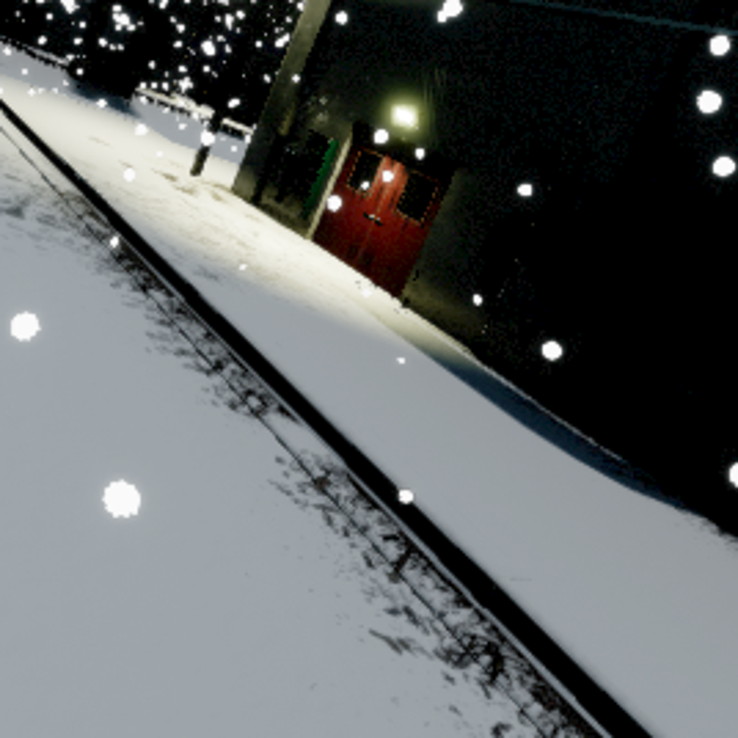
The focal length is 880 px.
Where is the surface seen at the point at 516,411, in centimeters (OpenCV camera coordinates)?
(164, 41, 1047)

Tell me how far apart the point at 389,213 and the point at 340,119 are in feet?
8.31

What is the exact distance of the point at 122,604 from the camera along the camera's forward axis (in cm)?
438

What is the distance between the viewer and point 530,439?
9.57 metres

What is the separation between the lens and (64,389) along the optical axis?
20.6 ft

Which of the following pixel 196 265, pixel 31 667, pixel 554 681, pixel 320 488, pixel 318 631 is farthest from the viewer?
pixel 196 265

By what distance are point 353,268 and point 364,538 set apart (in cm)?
934

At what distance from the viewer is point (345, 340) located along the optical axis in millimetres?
10177

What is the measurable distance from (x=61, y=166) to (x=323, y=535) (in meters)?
9.68

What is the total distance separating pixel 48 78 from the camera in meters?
28.3

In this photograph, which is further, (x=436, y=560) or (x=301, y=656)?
(x=436, y=560)

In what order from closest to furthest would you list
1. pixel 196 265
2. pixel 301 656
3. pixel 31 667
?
1. pixel 31 667
2. pixel 301 656
3. pixel 196 265

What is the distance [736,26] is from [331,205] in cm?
530

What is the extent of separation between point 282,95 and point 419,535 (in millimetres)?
12812

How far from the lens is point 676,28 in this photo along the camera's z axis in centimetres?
1068

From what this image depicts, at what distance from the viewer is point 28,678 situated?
367cm

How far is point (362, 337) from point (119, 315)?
10.7ft

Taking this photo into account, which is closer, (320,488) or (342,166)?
(320,488)

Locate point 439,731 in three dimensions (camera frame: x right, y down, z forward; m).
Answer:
(0.31, 1.71, 4.66)

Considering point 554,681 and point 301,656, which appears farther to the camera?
point 554,681

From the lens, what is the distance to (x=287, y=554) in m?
5.57

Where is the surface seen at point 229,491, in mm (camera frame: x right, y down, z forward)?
(-943, 779, 5985)

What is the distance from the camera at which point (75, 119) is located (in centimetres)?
1873
